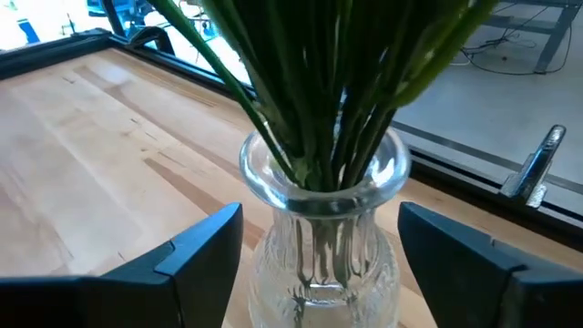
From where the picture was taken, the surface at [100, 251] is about 9 inches away.
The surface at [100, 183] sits 11 inches from the camera.
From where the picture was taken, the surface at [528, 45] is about 100 inches away.
